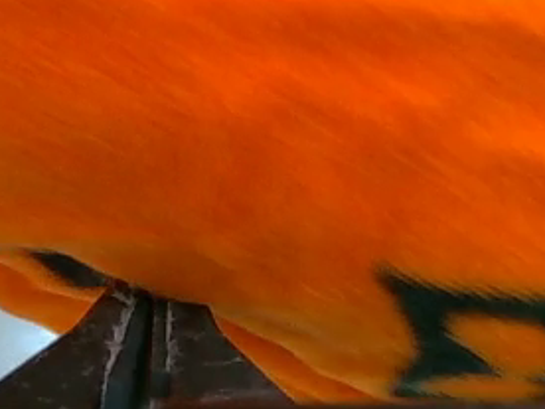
The real-world distance between point (496, 216) and point (127, 101) is approximately 4.7 centimeters.
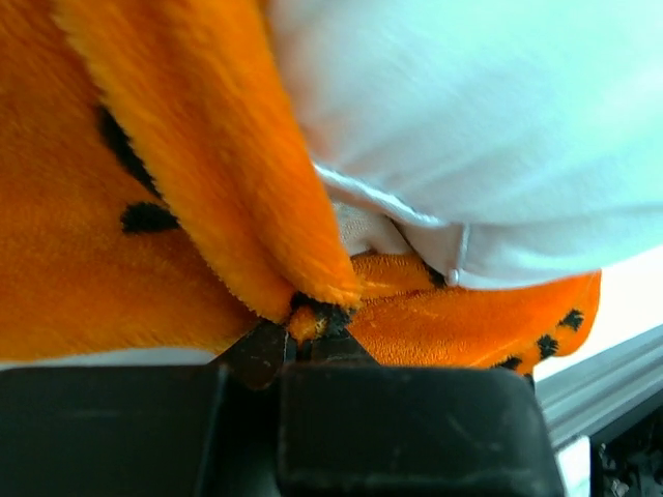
The real-world distance between point (122, 198) and point (392, 284) is approximately 9.2 centimeters.
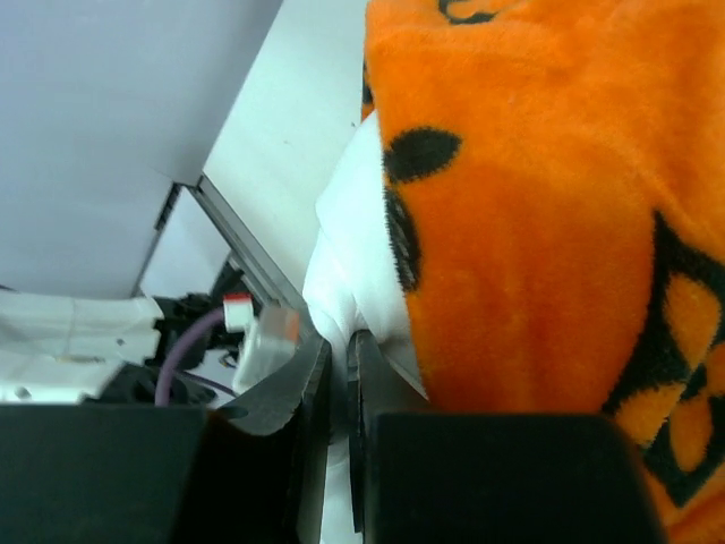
The real-world distance between point (10, 281) and point (211, 79) is approximately 45.4 centimeters.
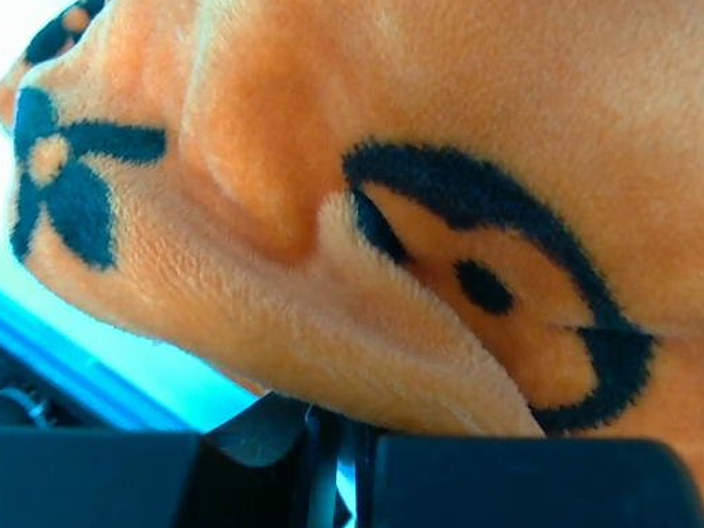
The real-world distance between point (145, 364) and point (618, 320) is approximately 42.0 centimeters.
